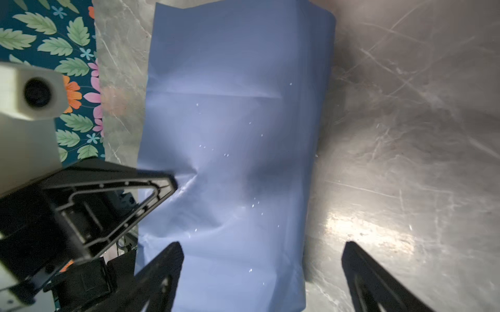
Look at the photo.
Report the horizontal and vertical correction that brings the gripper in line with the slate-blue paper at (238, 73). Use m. 0.015 m left and 0.077 m up, then it's aligned.
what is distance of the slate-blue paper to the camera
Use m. Roughly 0.132 m from the viewpoint.
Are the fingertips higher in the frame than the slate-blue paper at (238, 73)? No.
